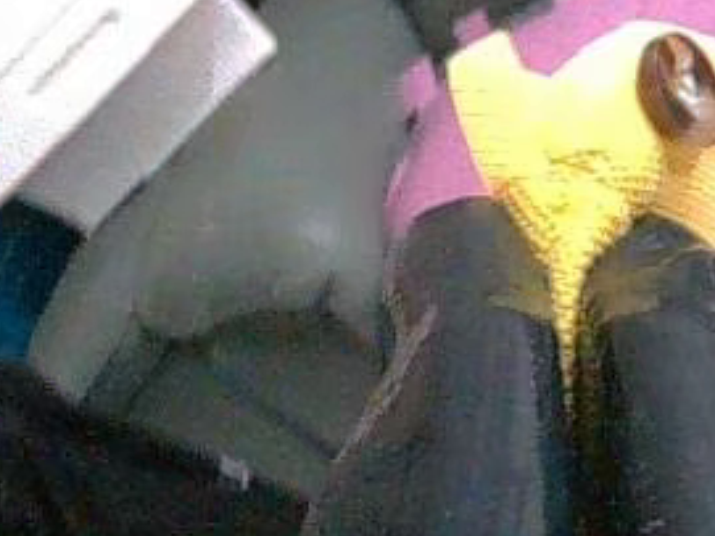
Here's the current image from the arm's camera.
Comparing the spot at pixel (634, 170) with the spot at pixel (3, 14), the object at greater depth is the spot at pixel (3, 14).
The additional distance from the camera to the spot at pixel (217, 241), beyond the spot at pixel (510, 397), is 88.2 centimetres.
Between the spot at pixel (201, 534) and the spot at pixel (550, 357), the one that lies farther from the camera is the spot at pixel (201, 534).
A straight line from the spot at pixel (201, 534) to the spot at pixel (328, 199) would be 30.9 centimetres long.
